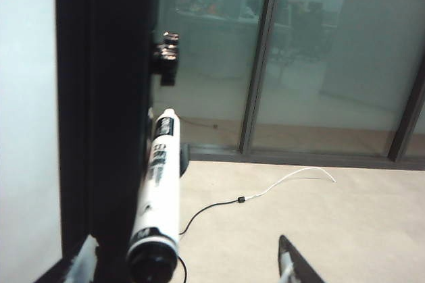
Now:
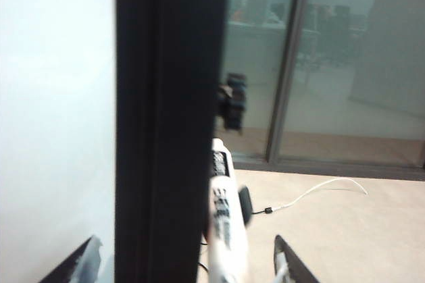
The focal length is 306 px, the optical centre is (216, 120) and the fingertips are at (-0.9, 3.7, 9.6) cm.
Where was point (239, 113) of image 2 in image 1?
[174, 70]
